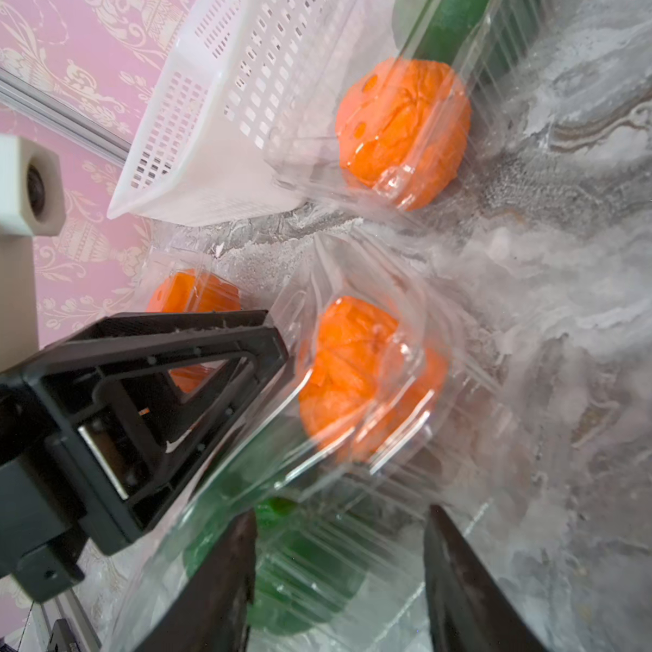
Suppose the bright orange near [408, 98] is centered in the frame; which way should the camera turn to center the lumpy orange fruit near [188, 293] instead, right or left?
left
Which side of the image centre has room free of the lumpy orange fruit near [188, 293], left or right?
right
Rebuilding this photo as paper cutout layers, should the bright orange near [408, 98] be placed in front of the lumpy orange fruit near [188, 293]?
yes
